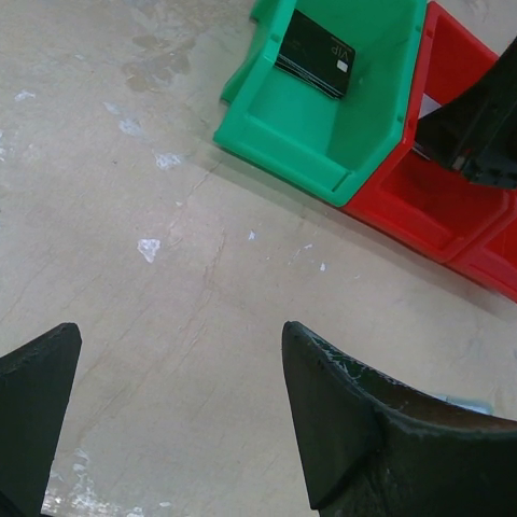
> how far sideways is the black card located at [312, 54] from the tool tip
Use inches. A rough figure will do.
Right: 4 inches.
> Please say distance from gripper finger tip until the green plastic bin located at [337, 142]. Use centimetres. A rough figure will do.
28 centimetres.
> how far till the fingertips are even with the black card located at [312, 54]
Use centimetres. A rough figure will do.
31 centimetres.
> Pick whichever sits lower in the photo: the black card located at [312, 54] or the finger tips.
The finger tips.
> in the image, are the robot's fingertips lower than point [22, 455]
No.
